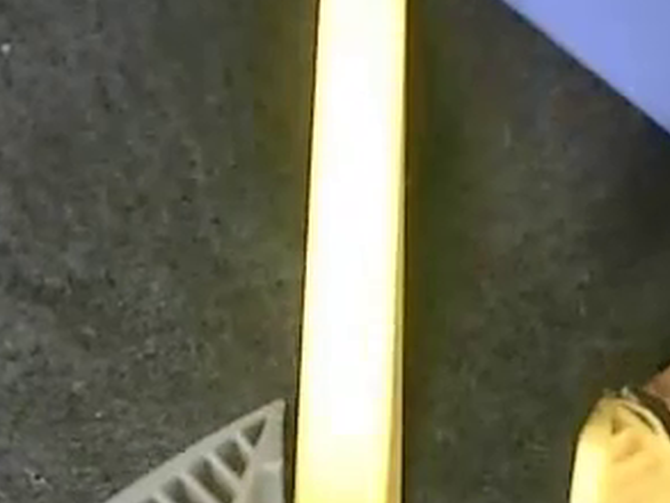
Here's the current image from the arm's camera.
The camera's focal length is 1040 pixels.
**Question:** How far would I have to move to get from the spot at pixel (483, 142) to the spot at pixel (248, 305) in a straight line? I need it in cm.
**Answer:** 3.6

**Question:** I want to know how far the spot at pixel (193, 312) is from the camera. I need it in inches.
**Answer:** 5.2

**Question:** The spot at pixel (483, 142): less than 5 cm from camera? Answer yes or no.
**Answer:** No

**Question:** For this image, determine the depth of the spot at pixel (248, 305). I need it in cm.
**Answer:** 13.4

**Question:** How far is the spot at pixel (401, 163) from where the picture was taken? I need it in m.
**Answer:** 0.115

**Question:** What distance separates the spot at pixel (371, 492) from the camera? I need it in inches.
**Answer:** 4.6

